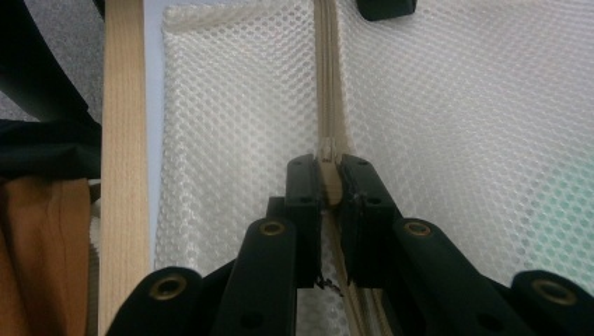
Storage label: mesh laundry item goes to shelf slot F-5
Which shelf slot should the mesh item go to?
Shelf slot F-5
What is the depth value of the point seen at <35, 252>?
16.2 centimetres
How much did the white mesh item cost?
The photo can't show that.
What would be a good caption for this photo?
A black robotic gripper closes on a beige zipper on white mesh fabric.
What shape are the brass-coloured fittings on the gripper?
Round, like rings.
